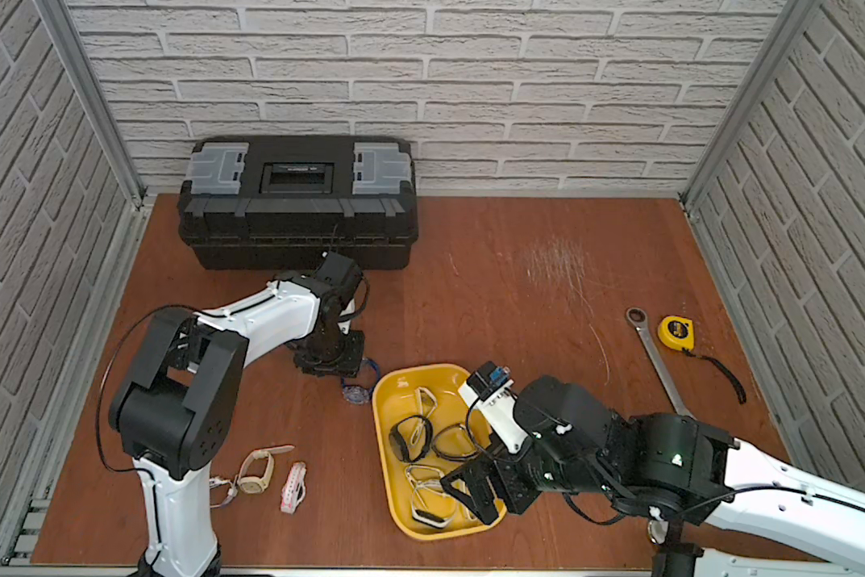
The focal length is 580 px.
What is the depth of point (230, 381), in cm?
52.0
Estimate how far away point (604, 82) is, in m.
1.075
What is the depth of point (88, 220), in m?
1.088
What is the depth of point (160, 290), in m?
1.083
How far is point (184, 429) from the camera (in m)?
0.507
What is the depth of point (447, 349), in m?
1.002
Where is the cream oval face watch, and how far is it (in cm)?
(420, 516), 81.4 cm
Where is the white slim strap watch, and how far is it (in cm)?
(427, 403), 91.1 cm
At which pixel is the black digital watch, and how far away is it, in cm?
(409, 436), 88.6 cm
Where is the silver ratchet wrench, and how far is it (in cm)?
(637, 316), 104.1 cm
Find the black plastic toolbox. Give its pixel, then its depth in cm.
(245, 202), 97.7 cm
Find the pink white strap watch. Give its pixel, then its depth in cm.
(293, 493), 81.6 cm
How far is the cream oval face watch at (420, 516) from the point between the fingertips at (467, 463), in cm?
16.5
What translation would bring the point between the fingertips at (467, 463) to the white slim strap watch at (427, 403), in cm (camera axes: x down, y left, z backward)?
-2.0, 3.4, -20.5
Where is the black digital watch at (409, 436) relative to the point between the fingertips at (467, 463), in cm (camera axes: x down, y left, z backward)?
2.5, 6.3, -18.1
